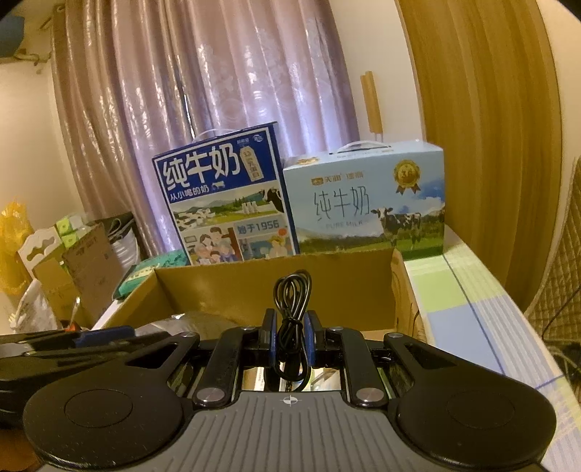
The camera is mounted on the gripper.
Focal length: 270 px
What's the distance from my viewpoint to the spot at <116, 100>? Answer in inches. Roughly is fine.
46 in
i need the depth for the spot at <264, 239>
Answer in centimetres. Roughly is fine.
49 cm
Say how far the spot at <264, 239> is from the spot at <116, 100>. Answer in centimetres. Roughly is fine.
146 cm
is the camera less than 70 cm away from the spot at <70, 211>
nope
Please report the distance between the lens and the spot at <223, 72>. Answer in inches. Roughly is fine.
46 in
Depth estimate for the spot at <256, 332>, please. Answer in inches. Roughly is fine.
4 in
